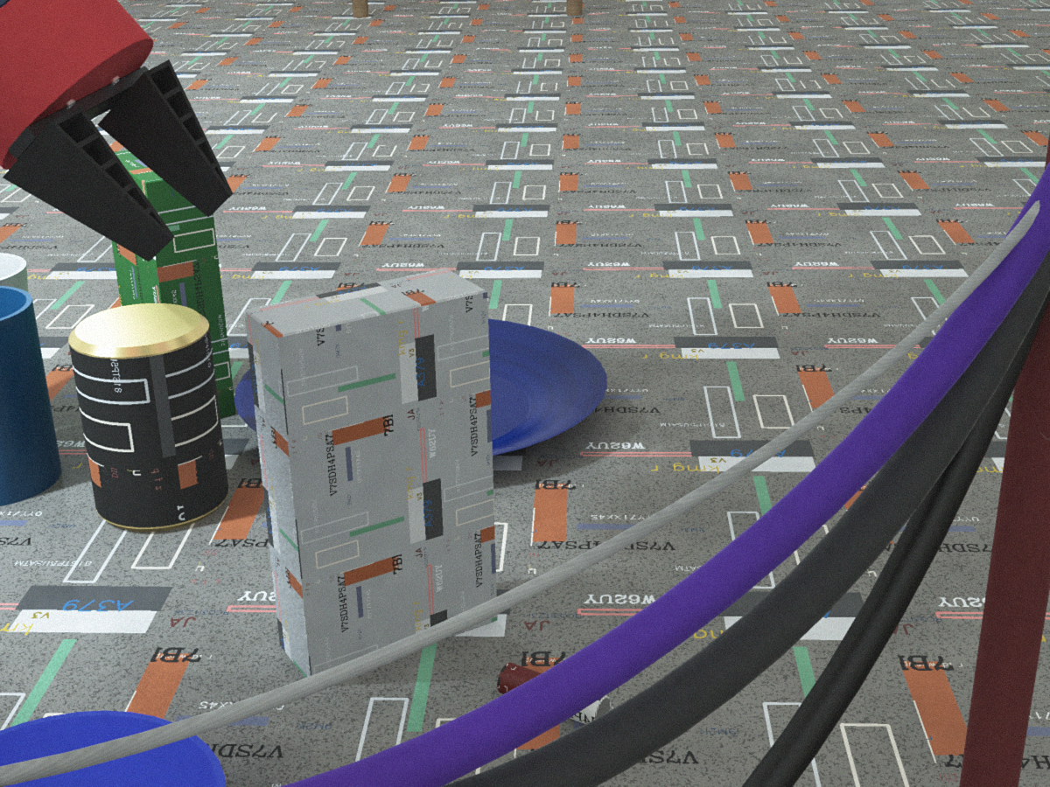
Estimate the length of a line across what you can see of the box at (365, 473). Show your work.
Actual size ≈ 10.4 cm
Edges: (262, 485), (492, 460)
Size in pixels = √((492 - 262)² + (485 - 460)²) = 231 px
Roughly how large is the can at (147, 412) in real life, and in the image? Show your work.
Actual size ≈ 12.6 cm
Edges: (135, 304), (162, 530)
Size in pixels = √((162 - 135)² + (530 - 304)²) = 228 px
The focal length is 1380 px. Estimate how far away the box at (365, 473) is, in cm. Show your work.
Distance from the camera = focal length · actual size / size in pixels = 1380 · 10.4 / 231 = 62.1 cm
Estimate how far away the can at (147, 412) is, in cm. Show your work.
Distance from the camera = focal length · actual size / size in pixels = 1380 · 12.6 / 228 = 76.3 cm
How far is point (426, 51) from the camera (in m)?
2.12
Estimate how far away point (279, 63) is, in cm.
204.8
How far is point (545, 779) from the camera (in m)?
0.28
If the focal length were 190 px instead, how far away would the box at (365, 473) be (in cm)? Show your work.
Distance from the camera = focal length · actual size / size in pixels = 190 · 10.4 / 231 = 8.6 cm
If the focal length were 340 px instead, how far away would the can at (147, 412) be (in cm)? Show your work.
Distance from the camera = focal length · actual size / size in pixels = 340 · 12.6 / 228 = 18.8 cm
